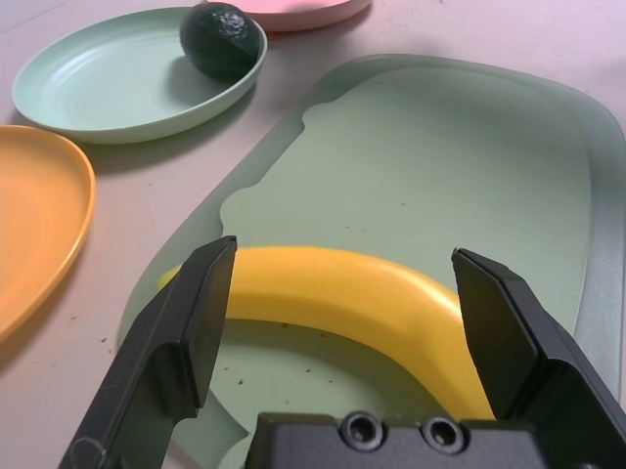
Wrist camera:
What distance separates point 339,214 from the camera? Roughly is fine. 23cm.
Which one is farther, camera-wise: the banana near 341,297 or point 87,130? Point 87,130.
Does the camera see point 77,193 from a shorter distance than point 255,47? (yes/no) Yes.
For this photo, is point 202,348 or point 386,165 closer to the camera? Point 202,348.
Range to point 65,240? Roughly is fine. 22cm.
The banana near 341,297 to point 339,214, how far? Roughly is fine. 8cm.
